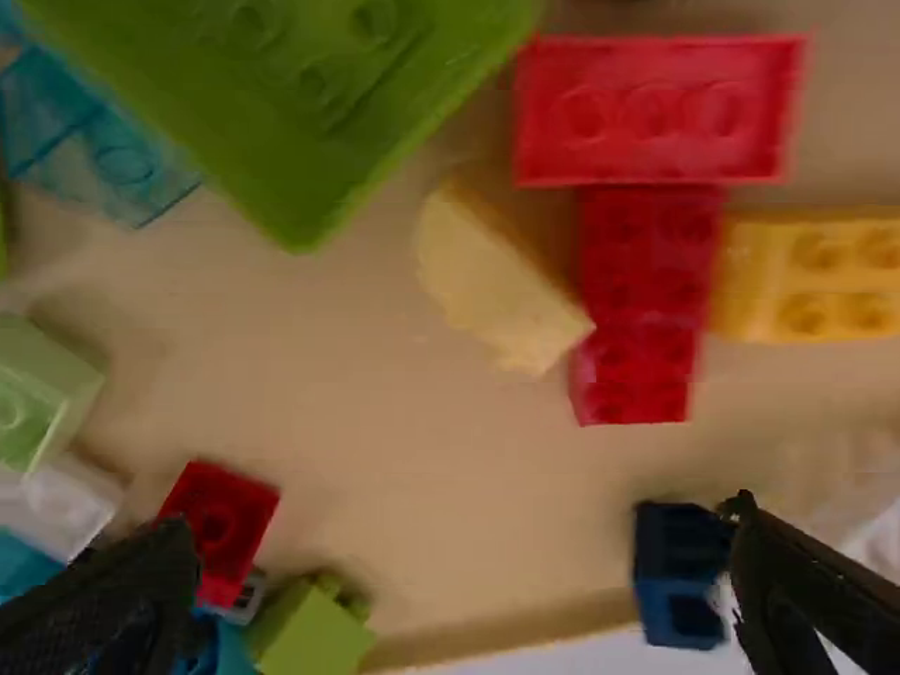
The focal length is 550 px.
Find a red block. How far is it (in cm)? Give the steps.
Location: (644, 108)
Endpoints: (517, 112), (790, 110)
Size in pixels = √((790 - 517)² + (112 - 110)²) = 273 px
Real size ≈ 6.3 cm
Depth = focal length · real size / size in pixels = 550 · 6.3 / 273 = 12.7 cm
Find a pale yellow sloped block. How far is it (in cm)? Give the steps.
Location: (495, 291)
Endpoints: (424, 208), (557, 360)
Size in pixels = √((557 - 424)² + (360 - 208)²) = 202 px
Real size ≈ 4.8 cm
Depth = focal length · real size / size in pixels = 550 · 4.8 / 202 = 13.1 cm
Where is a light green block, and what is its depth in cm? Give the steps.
Location: (314, 632)
Endpoints: (251, 625), (363, 625)
Size in pixels = 363 - 251 = 112 px
Real size ≈ 4.1 cm
Depth = focal length · real size / size in pixels = 550 · 4.1 / 112 = 20.1 cm
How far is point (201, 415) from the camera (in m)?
0.175
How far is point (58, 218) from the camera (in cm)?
15.0
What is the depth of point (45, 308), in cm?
16.0
